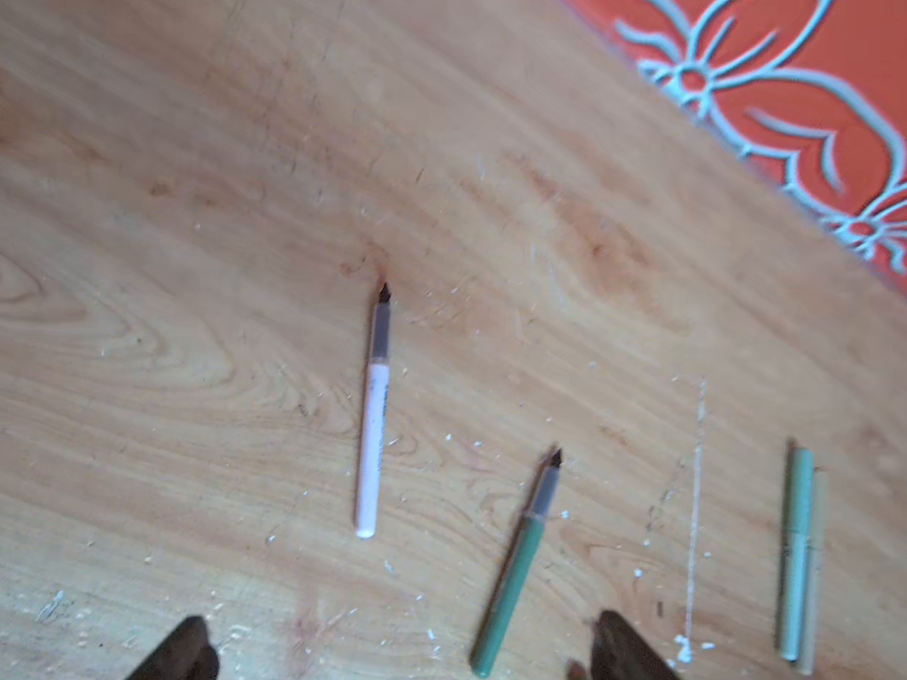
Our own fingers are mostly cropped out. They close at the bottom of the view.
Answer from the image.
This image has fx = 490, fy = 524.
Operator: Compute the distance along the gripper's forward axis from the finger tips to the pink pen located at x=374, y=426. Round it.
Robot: Looks like 15 centimeters.
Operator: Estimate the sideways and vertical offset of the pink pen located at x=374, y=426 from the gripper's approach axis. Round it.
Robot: Move 1 centimeter to the left and 5 centimeters down.
